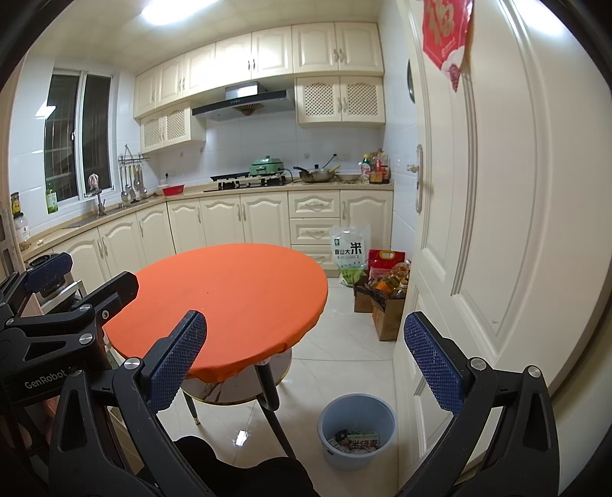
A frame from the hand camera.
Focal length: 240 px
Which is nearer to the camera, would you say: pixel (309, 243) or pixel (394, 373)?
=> Pixel (394, 373)
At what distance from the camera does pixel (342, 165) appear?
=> About 2.17 m
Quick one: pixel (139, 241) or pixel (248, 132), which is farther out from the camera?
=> Pixel (248, 132)
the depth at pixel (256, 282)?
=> About 0.54 m
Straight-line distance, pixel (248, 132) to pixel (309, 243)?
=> About 1.32 m
